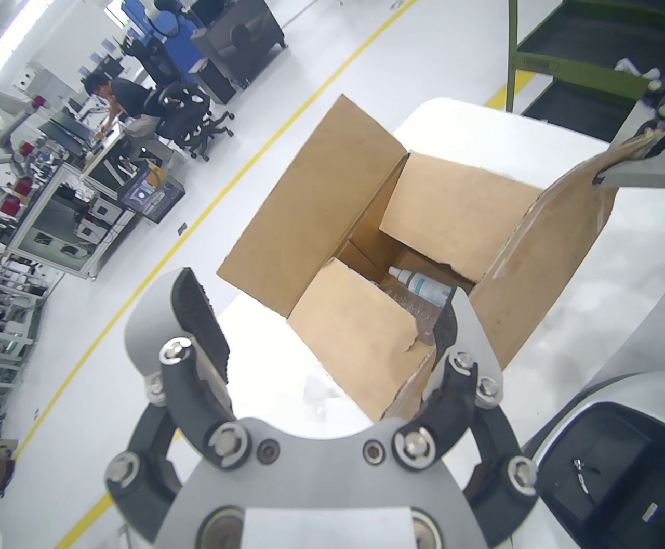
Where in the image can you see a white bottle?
(424, 286)

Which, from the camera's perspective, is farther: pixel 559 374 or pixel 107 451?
pixel 107 451

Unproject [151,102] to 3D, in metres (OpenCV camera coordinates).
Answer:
(-1.748, -1.772, 2.384)

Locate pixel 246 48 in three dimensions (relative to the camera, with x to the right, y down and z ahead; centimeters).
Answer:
(-87.9, -259.5, 267.7)

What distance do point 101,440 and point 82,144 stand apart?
259.7cm

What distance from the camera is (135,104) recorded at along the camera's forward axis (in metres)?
2.399

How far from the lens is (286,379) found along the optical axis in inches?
20.08

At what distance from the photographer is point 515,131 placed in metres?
0.480

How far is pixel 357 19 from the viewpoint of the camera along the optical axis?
7.791 ft

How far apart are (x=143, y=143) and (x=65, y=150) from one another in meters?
0.834

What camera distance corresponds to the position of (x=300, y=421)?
46.2 cm

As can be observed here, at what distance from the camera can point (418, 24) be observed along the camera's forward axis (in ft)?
6.125

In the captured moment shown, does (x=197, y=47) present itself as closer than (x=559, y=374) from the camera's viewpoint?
No

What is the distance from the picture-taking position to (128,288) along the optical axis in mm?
2264

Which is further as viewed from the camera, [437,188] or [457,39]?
[457,39]

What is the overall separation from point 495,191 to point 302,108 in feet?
7.567

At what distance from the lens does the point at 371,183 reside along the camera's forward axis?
364mm

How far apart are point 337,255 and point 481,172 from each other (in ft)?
0.712
